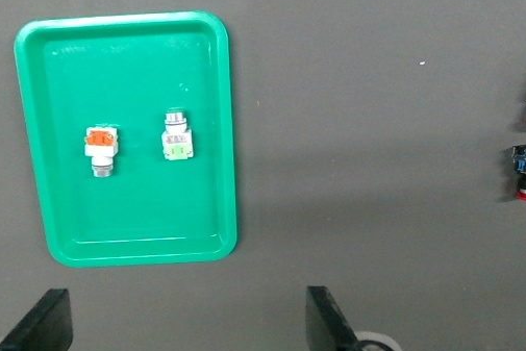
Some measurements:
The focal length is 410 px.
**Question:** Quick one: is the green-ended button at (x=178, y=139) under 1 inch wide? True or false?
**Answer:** False

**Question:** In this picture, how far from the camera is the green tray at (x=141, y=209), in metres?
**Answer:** 0.575 metres

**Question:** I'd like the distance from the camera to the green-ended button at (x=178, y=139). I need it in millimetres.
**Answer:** 521 millimetres

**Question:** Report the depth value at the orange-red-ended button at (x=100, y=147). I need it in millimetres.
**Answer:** 523 millimetres

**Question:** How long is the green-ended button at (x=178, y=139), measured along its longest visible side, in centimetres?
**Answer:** 6.2 centimetres

